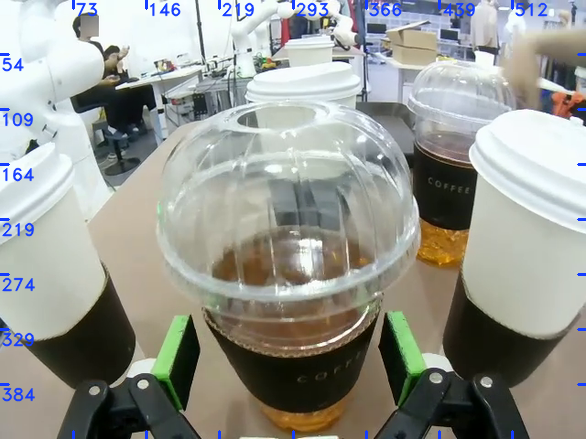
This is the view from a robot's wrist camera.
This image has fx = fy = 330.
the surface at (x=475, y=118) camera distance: 192 mm
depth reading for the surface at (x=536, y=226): 94 mm
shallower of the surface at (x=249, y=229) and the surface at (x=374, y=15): the surface at (x=249, y=229)
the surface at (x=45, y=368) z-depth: 211 mm
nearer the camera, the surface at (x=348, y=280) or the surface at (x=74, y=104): the surface at (x=348, y=280)
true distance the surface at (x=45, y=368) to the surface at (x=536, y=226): 344 mm
